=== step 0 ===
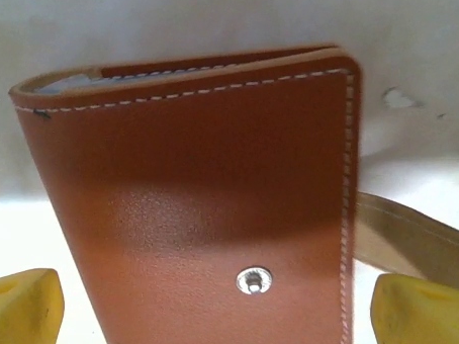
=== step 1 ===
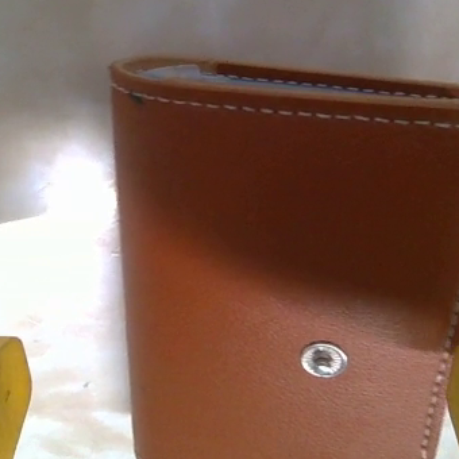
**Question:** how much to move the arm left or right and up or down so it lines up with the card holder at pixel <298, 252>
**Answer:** Needs 0.011 m right and 0.017 m up to point at the card holder at pixel <298, 252>.

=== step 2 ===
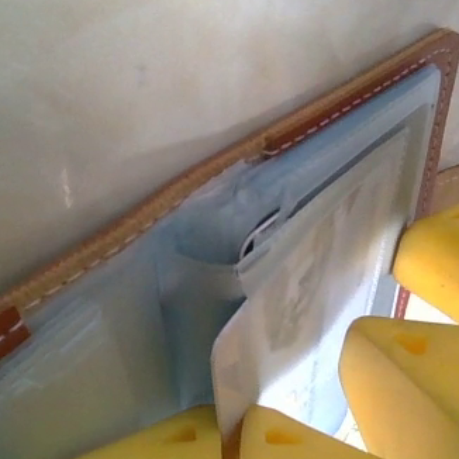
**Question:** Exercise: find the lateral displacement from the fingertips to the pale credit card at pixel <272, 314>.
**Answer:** Roughly 0.006 m right.

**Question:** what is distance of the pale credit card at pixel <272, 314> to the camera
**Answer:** Looks like 0.087 m.

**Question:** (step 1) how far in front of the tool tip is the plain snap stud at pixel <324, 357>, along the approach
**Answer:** It's 0.010 m.

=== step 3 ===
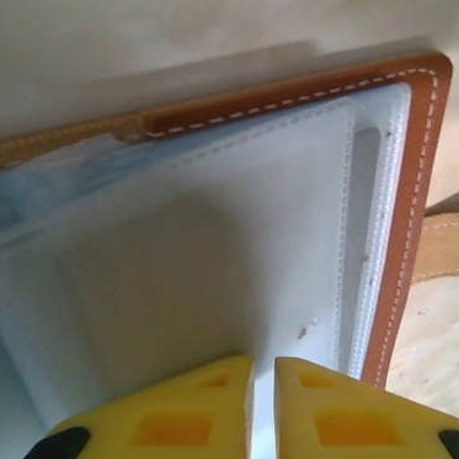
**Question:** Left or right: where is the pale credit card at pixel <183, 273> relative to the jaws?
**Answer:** Easy: left.

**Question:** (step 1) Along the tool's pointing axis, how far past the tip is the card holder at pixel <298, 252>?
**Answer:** The card holder at pixel <298, 252> is 0.012 m ahead.

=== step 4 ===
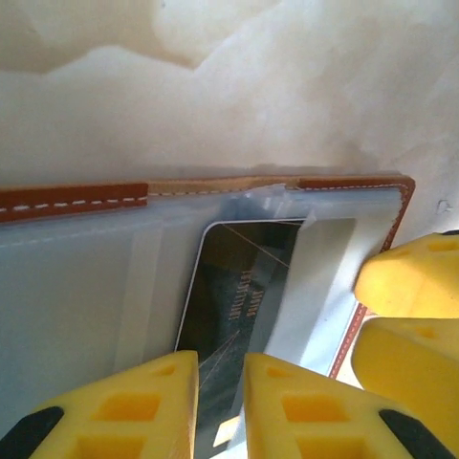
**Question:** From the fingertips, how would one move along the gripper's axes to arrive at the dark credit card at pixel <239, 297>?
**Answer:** 0.005 m right, 0.015 m up and 0.010 m forward to reach the dark credit card at pixel <239, 297>.

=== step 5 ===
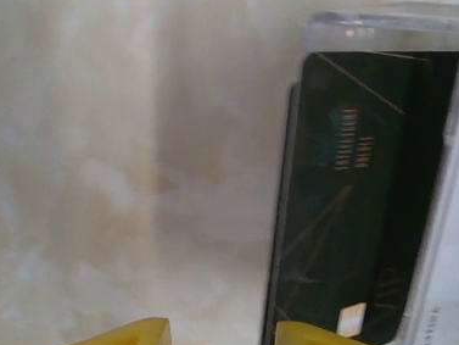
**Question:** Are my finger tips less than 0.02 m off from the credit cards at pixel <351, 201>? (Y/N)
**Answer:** N.

